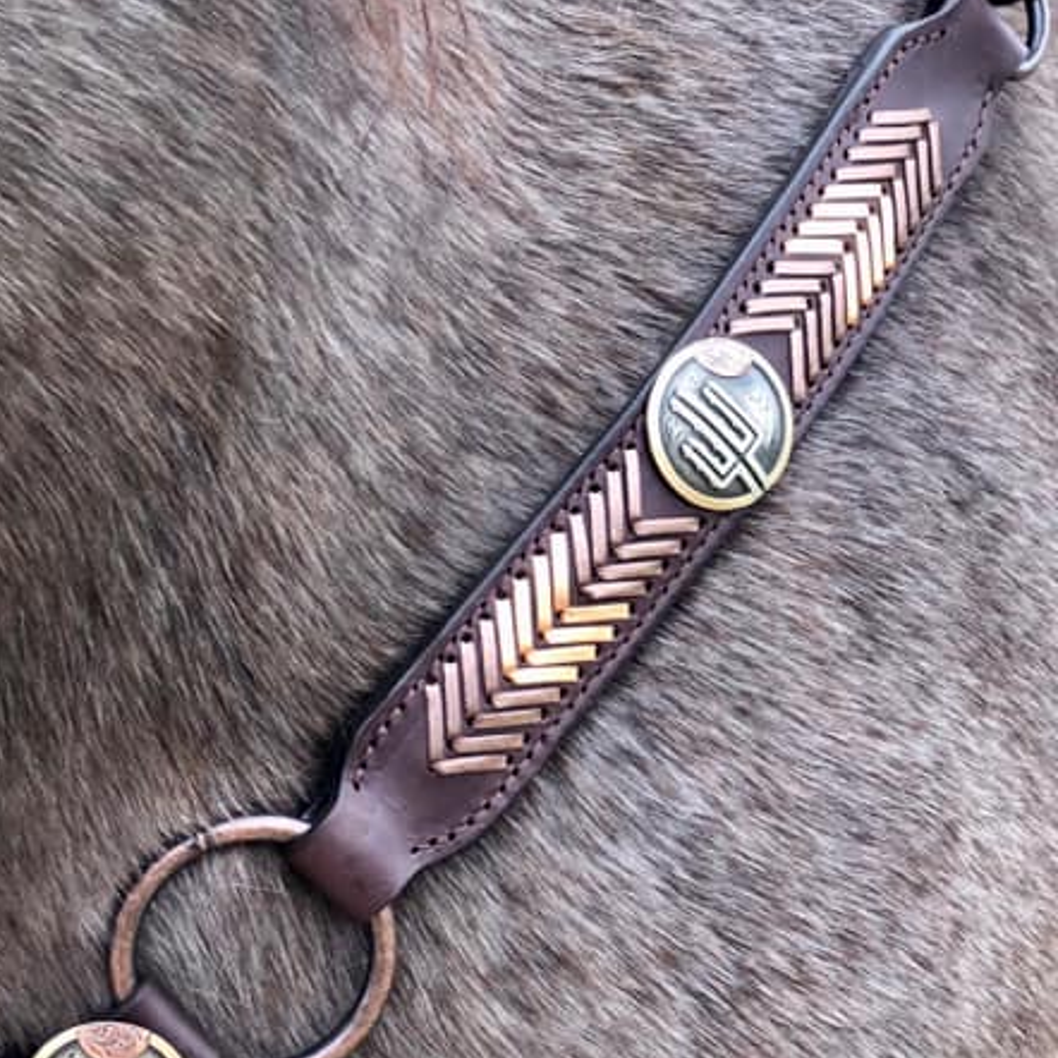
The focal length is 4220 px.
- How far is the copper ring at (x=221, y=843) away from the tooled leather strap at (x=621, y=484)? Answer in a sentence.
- My estimate is 132 mm.
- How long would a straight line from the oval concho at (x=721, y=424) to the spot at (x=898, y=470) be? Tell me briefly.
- approx 61 mm
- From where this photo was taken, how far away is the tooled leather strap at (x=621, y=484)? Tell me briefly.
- Estimated at 1035 mm.
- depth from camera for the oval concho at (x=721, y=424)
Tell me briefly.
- Close to 1036 mm.
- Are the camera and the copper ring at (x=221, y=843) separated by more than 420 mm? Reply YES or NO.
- YES.
